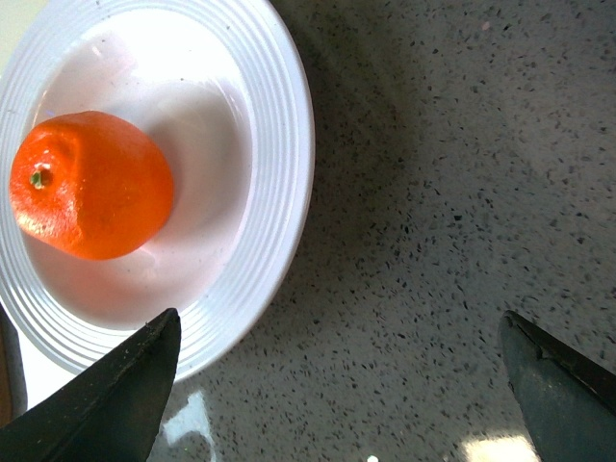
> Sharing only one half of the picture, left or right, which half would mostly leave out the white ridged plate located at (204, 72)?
right
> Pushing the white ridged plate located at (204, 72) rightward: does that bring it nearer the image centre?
yes
